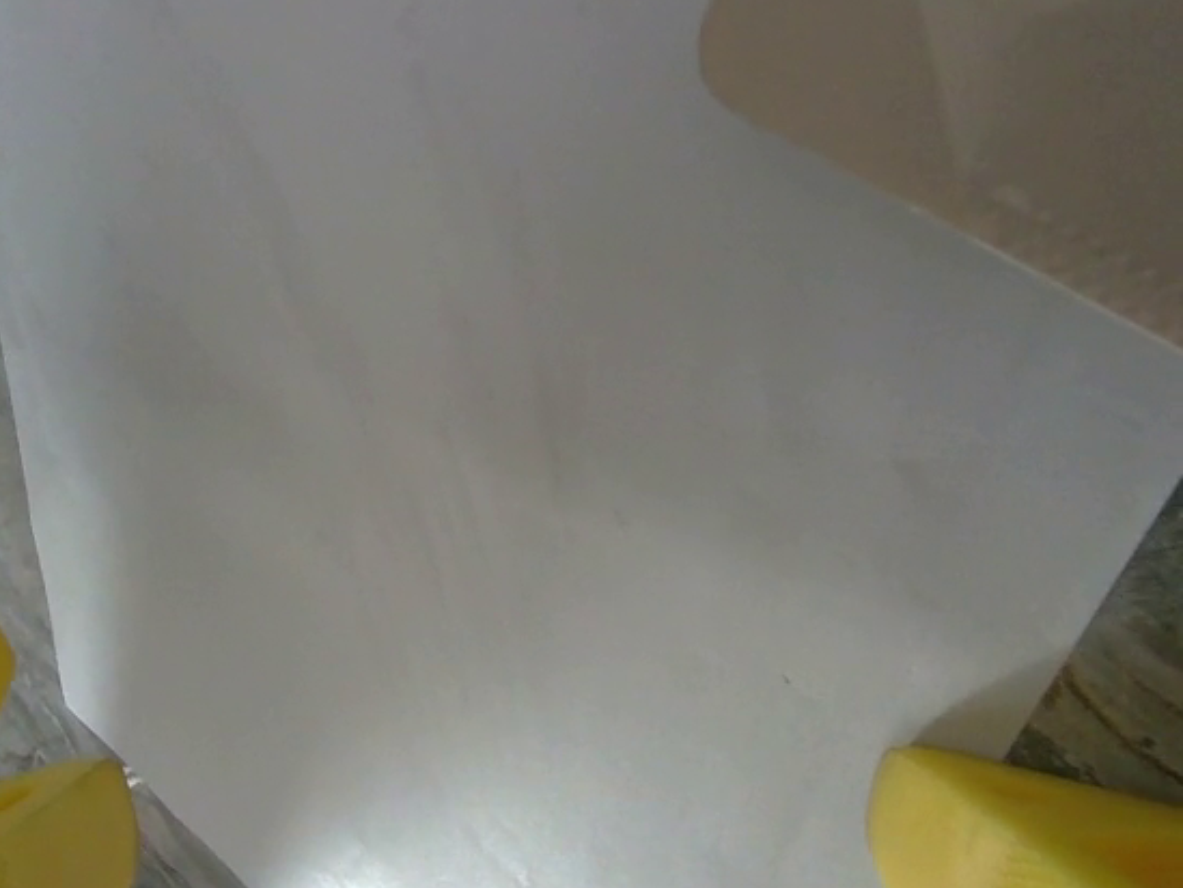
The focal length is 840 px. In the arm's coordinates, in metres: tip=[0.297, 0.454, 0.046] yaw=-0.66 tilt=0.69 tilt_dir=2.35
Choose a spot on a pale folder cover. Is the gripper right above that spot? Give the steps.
Pale folder cover: at (1003, 91)
Going straight down, the gripper lands at: (624, 689)
Offset right in the picture ≈ 0.033 m
Offset up in the picture ≈ 0.070 m
Picture right, in the arm's axes = (cos(yaw), sin(yaw)) = (cos(-0.66), sin(-0.66)) = (0.790, -0.613)
Picture up, in the arm's axes = (-sin(yaw), cos(yaw)) = (0.613, 0.790)
Move = offset right × picture right + offset up × picture up = 0.033 × (0.790, -0.613) + 0.070 × (0.613, 0.790) = (0.069, 0.035) m
Goal = tip + move = (0.297, 0.454) + (0.069, 0.035) = (0.366, 0.489) m
Length of the move = √(0.069² + 0.035²) = 0.077 m
Lined up (within 0.02 m)? 0.077 ≥ 0.02, so no
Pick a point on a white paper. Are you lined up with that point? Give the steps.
White paper: at (539, 473)
Going straight down, the gripper lands at: (624, 689)
Offset right in the picture ≈ -0.013 m
Offset up in the picture ≈ 0.028 m
Picture right, in the arm's axes = (cos(yaw), sin(yaw)) = (cos(-0.66), sin(-0.66)) = (0.790, -0.613)
Picture up, in the arm's axes = (-sin(yaw), cos(yaw)) = (0.613, 0.790)
Move = offset right × picture right + offset up × picture up = -0.013 × (0.790, -0.613) + 0.028 × (0.613, 0.790) = (0.007, 0.030) m
Goal = tip + move = (0.297, 0.454) + (0.007, 0.030) = (0.304, 0.484) m
Length of the move = √(0.007² + 0.030²) = 0.031 m
Lined up (within 0.02 m)? 0.031 ≥ 0.02, so no
